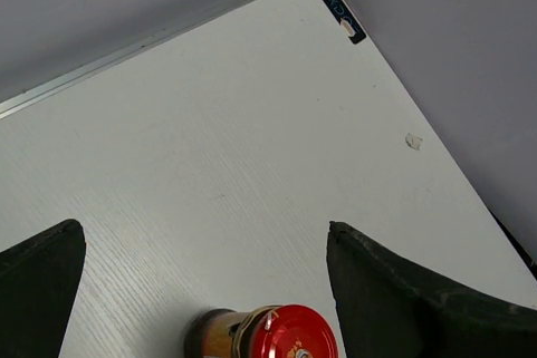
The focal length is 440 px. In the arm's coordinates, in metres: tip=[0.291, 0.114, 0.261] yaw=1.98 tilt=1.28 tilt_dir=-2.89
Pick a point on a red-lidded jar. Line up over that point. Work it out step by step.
Red-lidded jar: pixel (274, 352)
Where the gripper would land: (72, 295)
Offset right in the picture ≈ 0.103 m
Offset up in the picture ≈ -0.041 m
Picture right, in the arm's axes = (cos(yaw), sin(yaw)) = (cos(1.98), sin(1.98)) = (-0.398, 0.917)
Picture up, in the arm's axes = (-sin(yaw), cos(yaw)) = (-0.917, -0.398)
Move = offset right × picture right + offset up × picture up = 0.103 × (-0.398, 0.917) + (-0.041) × (-0.917, -0.398) = (-0.003, 0.111) m
Target = tip + move = (0.291, 0.114) + (-0.003, 0.111) = (0.288, 0.225) m
Distance to move = √((-0.003)² + 0.111²) = 0.111 m
Lined up before moving (within 0.02 m)? 0.111 ≥ 0.02, so no
